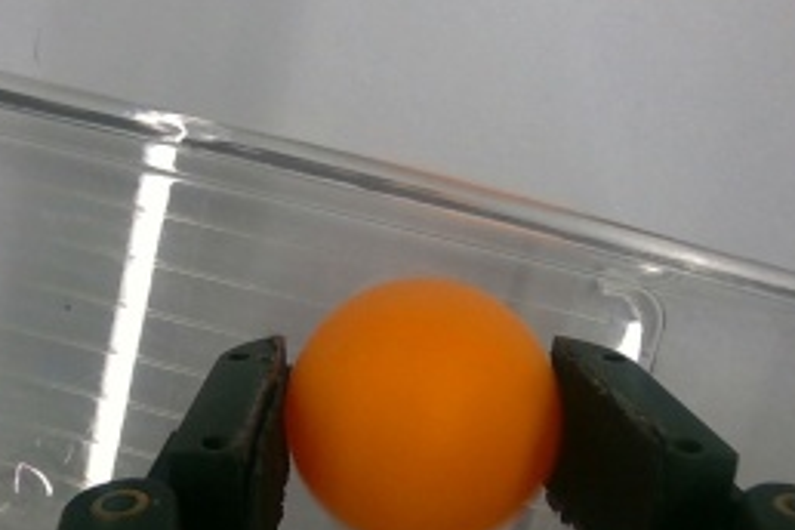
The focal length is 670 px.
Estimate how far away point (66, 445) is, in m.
0.16
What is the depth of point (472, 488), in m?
0.08
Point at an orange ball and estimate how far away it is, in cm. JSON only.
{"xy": [420, 417], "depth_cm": 7.6}
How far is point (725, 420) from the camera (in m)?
0.15
